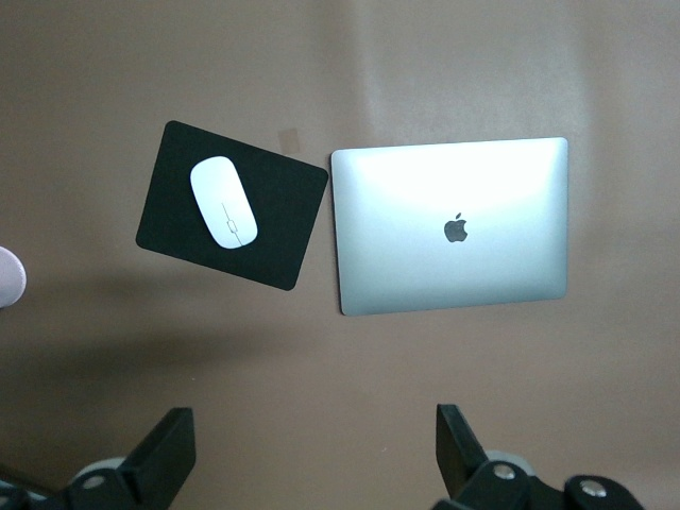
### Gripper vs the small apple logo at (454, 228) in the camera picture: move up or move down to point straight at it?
Up

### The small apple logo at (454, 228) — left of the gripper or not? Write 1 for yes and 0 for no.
0

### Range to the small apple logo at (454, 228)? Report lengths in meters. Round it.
0.53 m

